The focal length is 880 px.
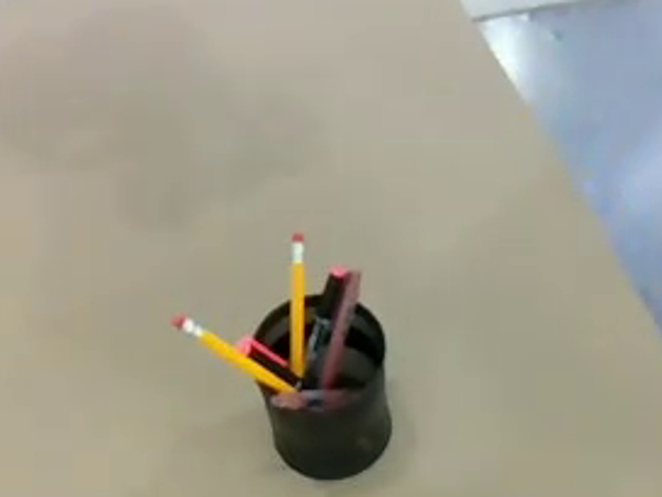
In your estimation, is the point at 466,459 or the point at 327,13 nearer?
the point at 466,459

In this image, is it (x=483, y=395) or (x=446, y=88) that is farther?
(x=446, y=88)

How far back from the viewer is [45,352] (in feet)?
2.183

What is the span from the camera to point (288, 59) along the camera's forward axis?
0.861 m

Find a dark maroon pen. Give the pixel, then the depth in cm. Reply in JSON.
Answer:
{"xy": [337, 322], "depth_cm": 51.9}

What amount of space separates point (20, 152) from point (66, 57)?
142 millimetres

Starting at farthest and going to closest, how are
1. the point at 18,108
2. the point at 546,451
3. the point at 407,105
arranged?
the point at 18,108 > the point at 407,105 > the point at 546,451

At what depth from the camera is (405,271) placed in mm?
681

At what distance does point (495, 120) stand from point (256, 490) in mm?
395

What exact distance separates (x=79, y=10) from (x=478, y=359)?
2.052ft

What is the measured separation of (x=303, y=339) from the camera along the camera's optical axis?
53.4cm

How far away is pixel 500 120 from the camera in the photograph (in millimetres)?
778

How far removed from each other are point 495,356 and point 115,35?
1.812 ft

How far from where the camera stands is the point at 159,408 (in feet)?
2.046

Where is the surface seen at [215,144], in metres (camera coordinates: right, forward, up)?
(-0.103, 0.792, 0.094)

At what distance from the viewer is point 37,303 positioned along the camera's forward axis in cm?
69.8

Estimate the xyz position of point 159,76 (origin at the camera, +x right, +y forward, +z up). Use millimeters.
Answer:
(-169, 866, 174)

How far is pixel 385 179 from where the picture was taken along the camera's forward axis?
29.33 inches
